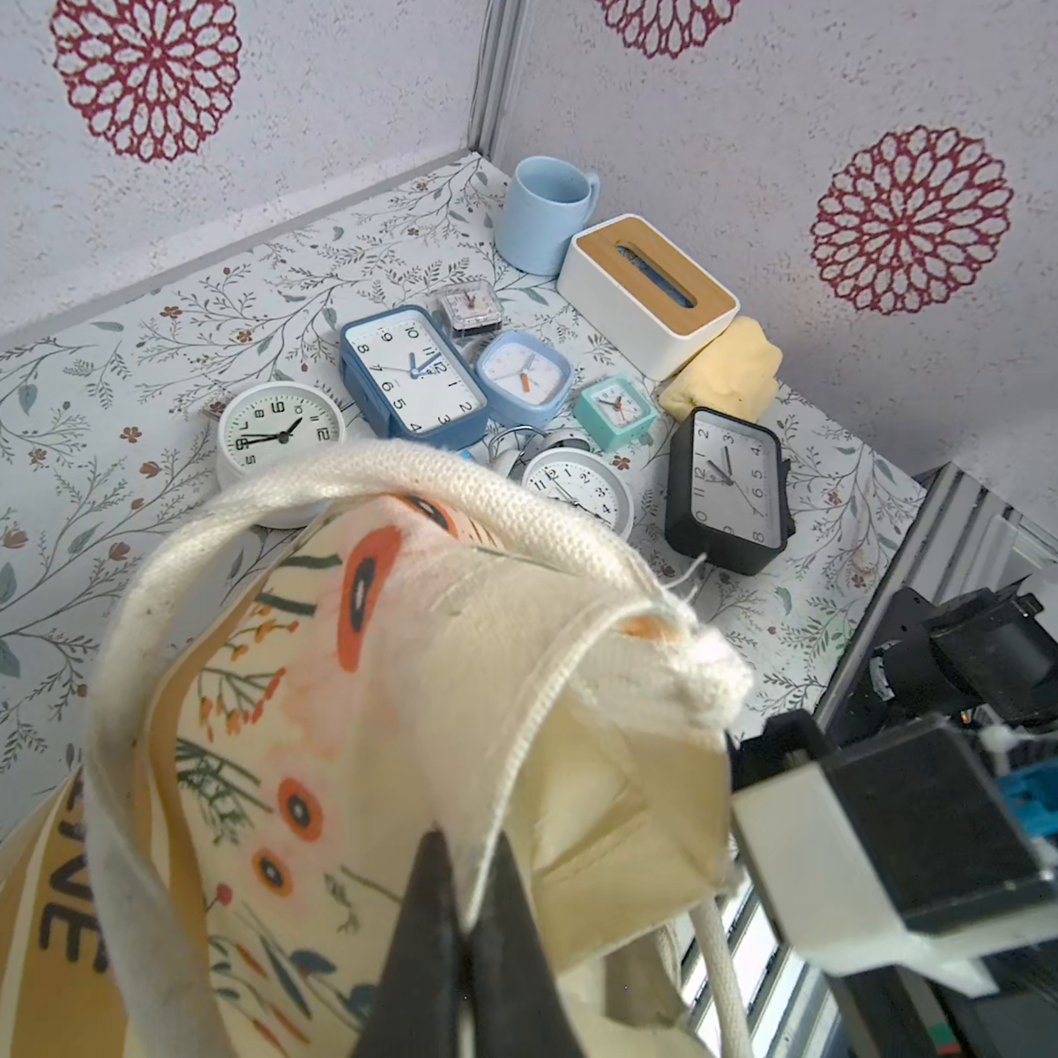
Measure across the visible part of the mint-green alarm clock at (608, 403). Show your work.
Actual span: about 7.0 cm
Endpoints: (593, 384), (637, 439)
Span in pixels = sqrt((637 - 593)^2 + (439 - 384)^2) = 70 px
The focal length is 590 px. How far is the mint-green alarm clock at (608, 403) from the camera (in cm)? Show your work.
Depth = focal length * actual span / span in pixels = 590 * 7.0 / 70 = 59.0 cm
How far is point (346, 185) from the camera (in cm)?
72.6
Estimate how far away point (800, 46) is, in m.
0.579
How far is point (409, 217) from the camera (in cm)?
71.4
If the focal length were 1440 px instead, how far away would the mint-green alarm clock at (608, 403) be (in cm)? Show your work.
Depth = focal length * actual span / span in pixels = 1440 * 7.0 / 70 = 144.0 cm
